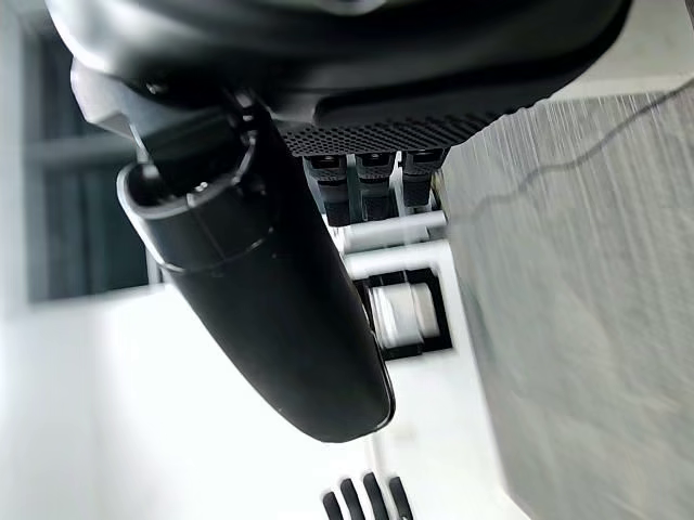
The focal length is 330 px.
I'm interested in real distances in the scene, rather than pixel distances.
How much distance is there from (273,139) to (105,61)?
2.5cm

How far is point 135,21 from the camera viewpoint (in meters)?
0.042

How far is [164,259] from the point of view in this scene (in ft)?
0.183

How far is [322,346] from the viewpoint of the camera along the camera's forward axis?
67 millimetres

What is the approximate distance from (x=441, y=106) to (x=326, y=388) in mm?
61

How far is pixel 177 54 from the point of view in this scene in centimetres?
4.5

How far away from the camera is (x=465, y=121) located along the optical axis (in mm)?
67

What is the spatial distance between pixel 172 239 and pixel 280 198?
19 mm

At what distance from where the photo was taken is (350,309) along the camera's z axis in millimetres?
71

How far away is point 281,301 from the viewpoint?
61mm

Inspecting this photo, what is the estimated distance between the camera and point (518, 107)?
0.198 ft

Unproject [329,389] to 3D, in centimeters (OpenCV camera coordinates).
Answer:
(-0.4, 2.7, 7.3)

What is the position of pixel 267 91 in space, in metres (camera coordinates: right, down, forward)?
(-0.013, -0.028, 0.051)

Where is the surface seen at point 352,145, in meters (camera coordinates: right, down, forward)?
(0.002, -0.033, 0.086)

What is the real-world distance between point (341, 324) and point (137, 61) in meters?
0.055

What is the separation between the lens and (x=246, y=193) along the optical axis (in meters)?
0.051

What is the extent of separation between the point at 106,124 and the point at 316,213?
3.6 centimetres
